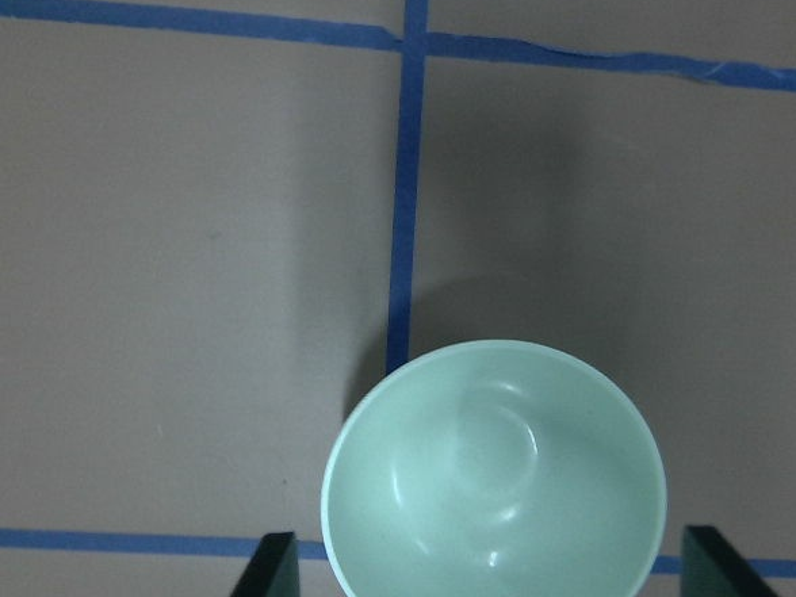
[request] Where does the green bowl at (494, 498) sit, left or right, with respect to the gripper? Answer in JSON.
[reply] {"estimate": "right"}
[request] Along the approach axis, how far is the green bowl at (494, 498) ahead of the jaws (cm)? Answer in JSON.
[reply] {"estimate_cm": 13.2}
